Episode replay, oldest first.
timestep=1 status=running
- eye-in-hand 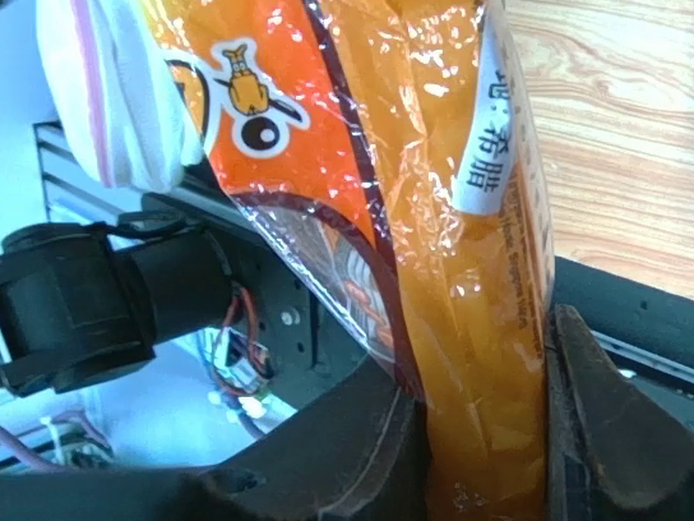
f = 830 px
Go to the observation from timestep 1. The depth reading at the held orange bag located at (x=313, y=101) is 9.5 centimetres.
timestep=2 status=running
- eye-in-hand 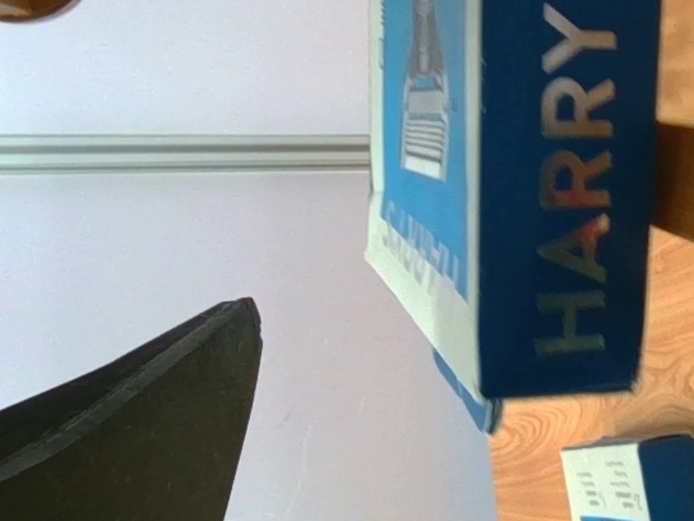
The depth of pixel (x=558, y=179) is 13.3 centimetres.
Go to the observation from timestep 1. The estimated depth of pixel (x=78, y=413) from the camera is 87.1 centimetres.
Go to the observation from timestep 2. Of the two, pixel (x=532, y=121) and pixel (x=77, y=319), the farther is pixel (x=77, y=319).
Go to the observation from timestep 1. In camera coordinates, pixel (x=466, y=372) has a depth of 10.1 centimetres.
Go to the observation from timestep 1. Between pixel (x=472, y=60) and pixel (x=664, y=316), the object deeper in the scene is pixel (x=664, y=316).
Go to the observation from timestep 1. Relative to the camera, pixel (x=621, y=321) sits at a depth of 34.0 centimetres.
